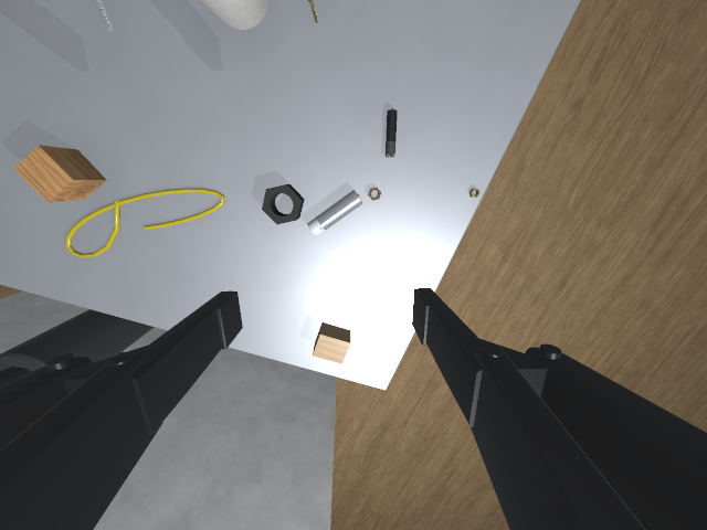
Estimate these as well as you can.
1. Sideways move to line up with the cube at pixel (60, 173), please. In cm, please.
left: 26.3 centimeters
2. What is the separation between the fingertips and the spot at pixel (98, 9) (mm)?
359 millimeters
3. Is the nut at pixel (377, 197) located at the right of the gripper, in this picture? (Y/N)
Y
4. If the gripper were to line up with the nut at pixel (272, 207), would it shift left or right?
left
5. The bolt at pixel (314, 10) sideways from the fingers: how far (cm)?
left: 2.0 centimeters
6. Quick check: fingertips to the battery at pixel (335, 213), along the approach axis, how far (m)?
0.180 meters
